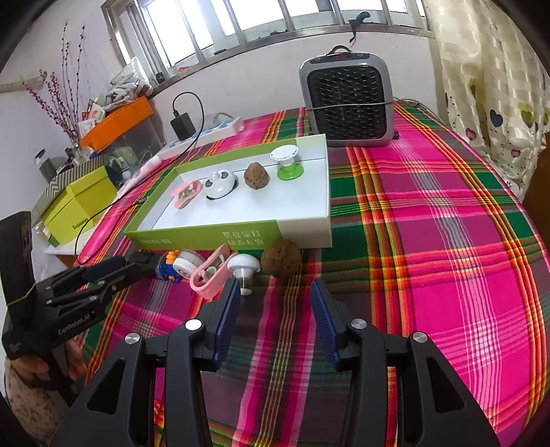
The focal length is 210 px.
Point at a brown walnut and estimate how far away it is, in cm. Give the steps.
Location: (281, 258)
Edges: (261, 254), (301, 262)
Span in pixels = √((301 − 261)² + (262 − 254)²) = 41 px
Physical span ≈ 2.9 cm
Depth = focal length × physical span / span in pixels = 210 × 2.9 / 41 = 14.9 cm
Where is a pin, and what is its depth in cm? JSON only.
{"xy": [244, 266], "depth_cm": 15.2}
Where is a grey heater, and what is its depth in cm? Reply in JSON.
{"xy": [347, 100], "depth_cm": 20.9}
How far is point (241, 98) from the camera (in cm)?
52.8
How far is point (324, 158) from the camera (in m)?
0.255
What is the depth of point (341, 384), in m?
0.094
